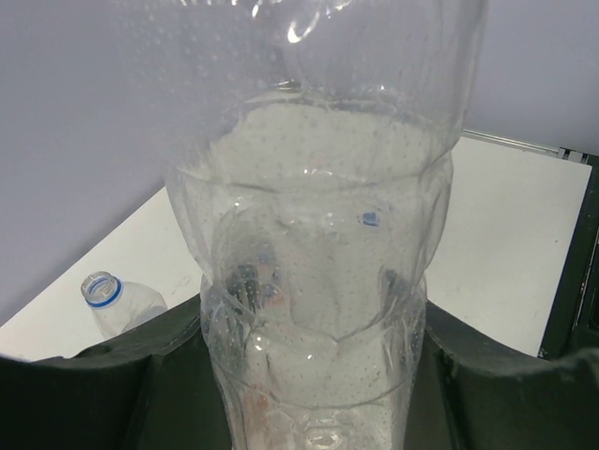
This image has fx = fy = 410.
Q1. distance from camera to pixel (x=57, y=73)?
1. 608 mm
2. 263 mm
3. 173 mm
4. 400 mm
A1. 1

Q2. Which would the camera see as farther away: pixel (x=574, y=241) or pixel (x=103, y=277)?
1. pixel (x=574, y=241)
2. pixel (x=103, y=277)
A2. 1

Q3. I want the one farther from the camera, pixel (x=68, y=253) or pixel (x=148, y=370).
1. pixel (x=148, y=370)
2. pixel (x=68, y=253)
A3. 2

